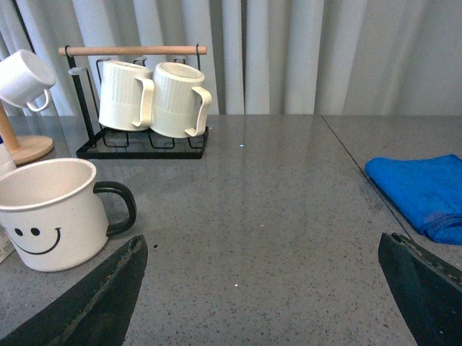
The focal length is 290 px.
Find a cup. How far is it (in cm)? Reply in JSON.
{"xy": [50, 212], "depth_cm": 24.8}
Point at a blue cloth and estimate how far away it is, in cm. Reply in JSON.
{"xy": [425, 190], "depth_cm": 37.7}
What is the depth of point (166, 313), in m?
0.248
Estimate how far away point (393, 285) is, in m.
0.092
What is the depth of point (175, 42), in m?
0.666
